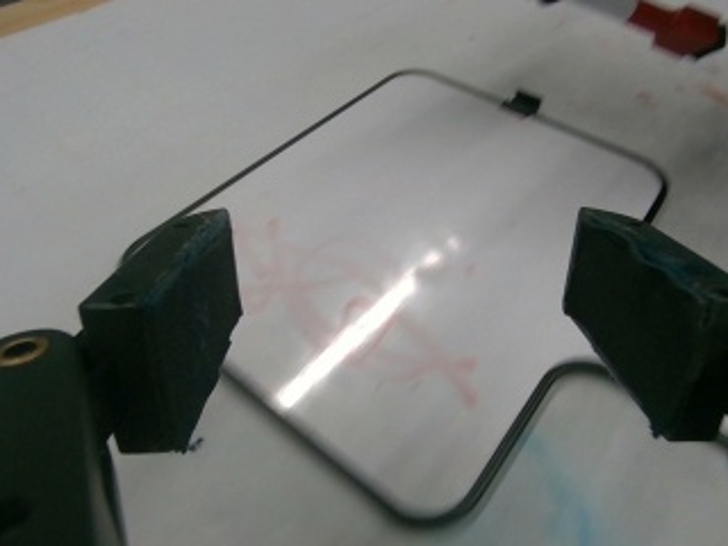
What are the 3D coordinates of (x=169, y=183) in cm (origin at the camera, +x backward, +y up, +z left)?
(-23.3, 4.2, 9.1)

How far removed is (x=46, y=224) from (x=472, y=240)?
182 mm

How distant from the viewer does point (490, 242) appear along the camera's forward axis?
205mm

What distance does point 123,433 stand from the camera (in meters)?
0.081

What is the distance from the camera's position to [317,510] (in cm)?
14.2

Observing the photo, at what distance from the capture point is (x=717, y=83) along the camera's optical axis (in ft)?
0.975

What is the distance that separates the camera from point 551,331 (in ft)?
0.579

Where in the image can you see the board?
(431, 183)

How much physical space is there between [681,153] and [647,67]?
0.093m

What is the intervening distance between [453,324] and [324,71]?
0.635ft

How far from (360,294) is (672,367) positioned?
12.1cm

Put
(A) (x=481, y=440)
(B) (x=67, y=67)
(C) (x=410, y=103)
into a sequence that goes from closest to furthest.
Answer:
1. (A) (x=481, y=440)
2. (C) (x=410, y=103)
3. (B) (x=67, y=67)

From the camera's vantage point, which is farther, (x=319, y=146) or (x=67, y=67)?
(x=67, y=67)

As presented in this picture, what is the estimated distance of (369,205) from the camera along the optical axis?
219 mm

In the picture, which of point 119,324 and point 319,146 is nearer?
point 119,324

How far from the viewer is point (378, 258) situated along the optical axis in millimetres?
198

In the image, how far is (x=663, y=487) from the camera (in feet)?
0.478

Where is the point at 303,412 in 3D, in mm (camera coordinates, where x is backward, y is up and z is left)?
(-157, -44, 19)
